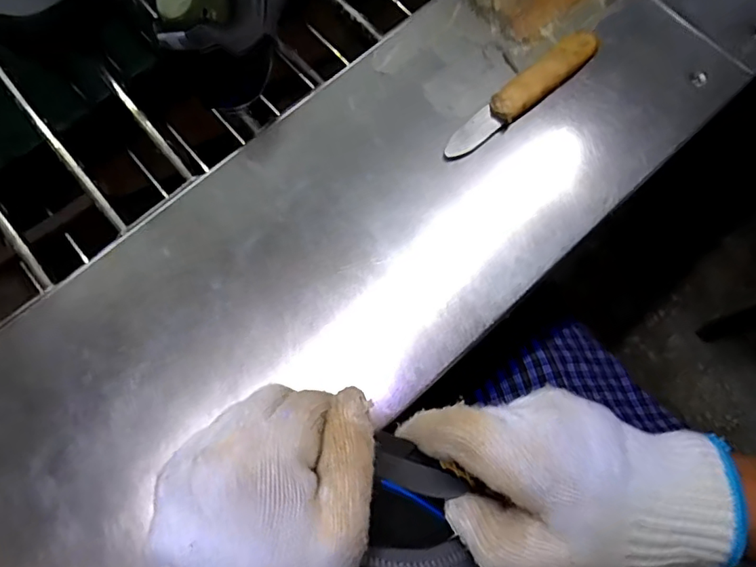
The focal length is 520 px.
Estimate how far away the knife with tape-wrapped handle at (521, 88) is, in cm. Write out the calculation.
Edge pixels: (443, 156), (595, 34)
Physical size ~ 15.7 cm
Apparent size = sqrt((595 - 443)**2 + (156 - 34)**2) = 195 px
Distance from the camera = focal length * physical size / apparent size = 520 * 15.7 / 195 = 41.9 cm
